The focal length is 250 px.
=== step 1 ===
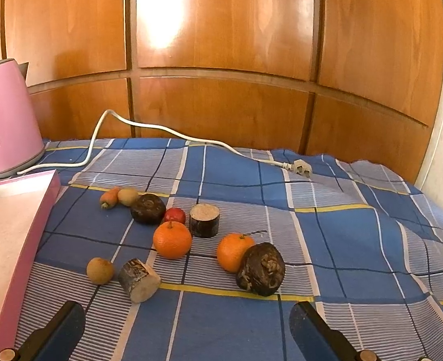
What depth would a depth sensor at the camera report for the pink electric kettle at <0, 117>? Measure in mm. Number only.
318

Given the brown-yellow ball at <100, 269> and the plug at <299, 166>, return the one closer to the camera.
brown-yellow ball

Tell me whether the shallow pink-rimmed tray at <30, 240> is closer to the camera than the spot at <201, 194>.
yes

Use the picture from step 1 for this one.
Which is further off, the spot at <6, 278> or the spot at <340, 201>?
spot at <340, 201>

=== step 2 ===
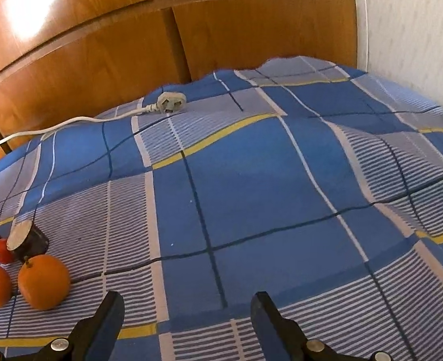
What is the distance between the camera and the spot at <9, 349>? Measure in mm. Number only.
97

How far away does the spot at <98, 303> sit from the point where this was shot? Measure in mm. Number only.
129

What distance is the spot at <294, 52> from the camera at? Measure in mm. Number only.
422

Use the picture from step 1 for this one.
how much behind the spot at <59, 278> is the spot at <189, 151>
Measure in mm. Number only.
260

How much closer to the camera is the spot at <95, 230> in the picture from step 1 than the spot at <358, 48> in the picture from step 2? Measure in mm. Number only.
180

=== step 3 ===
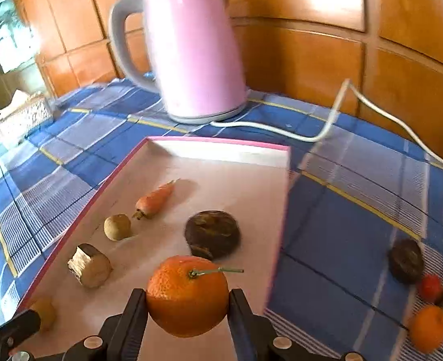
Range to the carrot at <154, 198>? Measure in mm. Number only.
236

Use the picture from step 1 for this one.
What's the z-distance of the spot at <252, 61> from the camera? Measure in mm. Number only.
461

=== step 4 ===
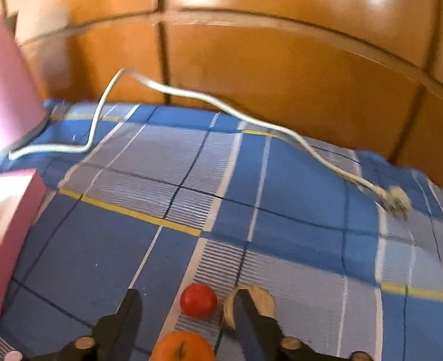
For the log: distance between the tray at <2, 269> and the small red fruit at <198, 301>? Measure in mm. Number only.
162

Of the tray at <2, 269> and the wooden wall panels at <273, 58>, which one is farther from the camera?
wooden wall panels

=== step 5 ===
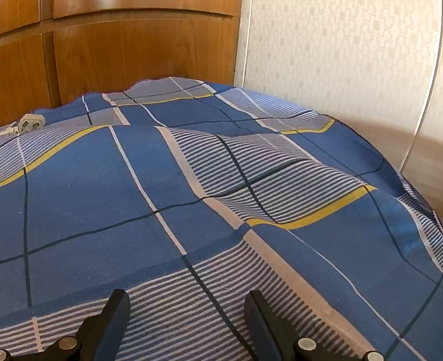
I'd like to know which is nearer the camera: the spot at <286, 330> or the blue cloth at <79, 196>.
spot at <286, 330>

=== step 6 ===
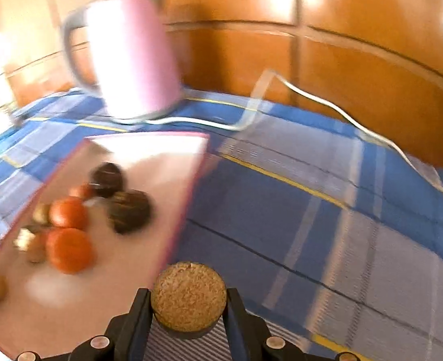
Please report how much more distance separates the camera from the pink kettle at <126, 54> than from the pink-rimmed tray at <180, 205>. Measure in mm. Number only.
133

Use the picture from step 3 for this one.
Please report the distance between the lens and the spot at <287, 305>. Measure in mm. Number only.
166

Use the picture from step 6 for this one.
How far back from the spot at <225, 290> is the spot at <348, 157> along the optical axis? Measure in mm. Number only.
220

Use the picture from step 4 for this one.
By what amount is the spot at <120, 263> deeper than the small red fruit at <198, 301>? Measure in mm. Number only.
33

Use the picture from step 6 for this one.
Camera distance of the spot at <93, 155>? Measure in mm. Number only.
328

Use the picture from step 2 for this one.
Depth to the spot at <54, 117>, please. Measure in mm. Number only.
366

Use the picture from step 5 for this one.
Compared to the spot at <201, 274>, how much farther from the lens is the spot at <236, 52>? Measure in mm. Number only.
398

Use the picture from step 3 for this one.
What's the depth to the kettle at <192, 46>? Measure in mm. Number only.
316

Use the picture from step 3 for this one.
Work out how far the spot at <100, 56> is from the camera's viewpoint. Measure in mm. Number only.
745

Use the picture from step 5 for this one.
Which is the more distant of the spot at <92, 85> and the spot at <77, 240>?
spot at <92, 85>

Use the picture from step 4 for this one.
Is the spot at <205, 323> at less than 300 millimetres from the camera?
yes

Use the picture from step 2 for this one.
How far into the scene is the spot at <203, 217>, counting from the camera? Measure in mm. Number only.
175

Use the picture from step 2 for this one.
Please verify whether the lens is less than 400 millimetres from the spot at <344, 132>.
yes

